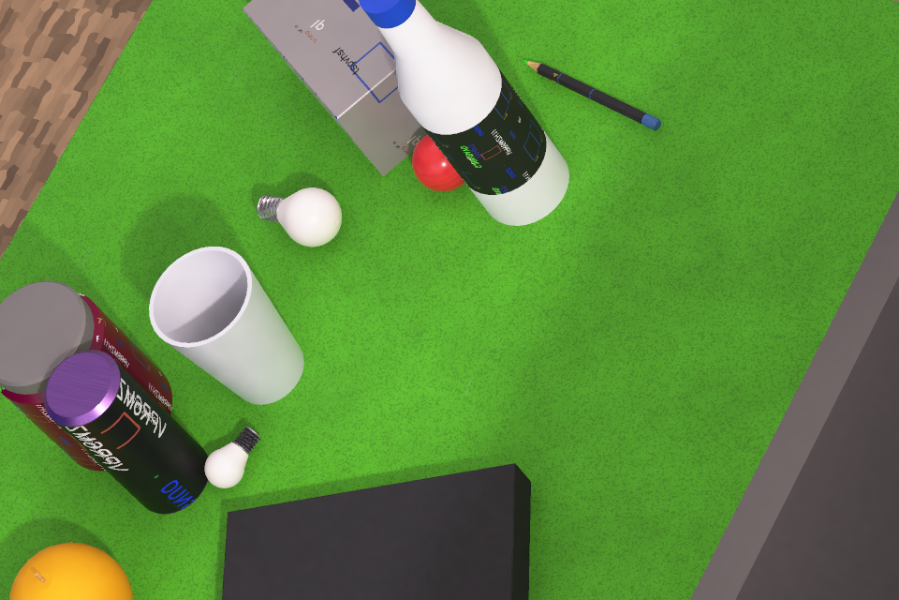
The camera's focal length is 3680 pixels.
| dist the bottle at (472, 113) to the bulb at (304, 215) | 0.2 m |
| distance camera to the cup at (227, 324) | 2.4 m |
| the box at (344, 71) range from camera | 2.4 m |
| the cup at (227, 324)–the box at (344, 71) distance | 0.2 m |
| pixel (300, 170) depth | 2.5 m |
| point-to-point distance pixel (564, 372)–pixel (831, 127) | 0.2 m |
